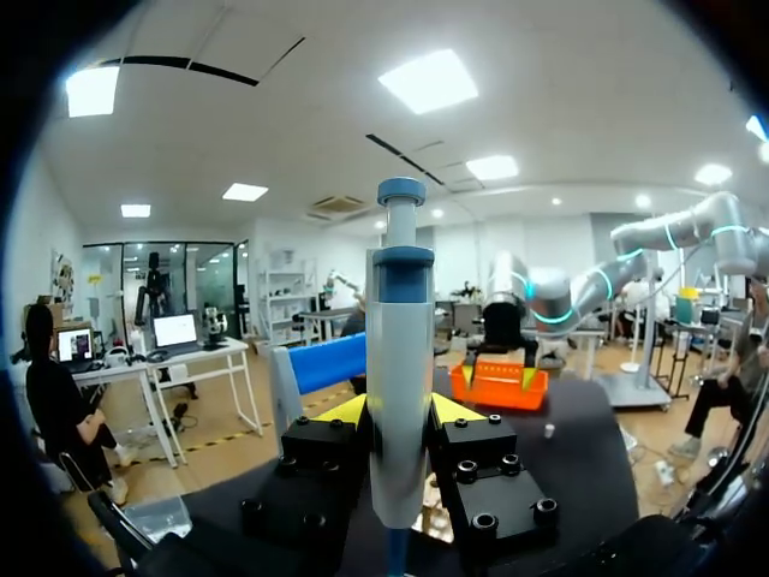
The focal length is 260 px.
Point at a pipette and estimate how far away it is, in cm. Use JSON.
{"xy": [399, 374], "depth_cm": 7.9}
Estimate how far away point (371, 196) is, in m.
3.981
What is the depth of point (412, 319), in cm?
7.9
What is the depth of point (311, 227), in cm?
520.8
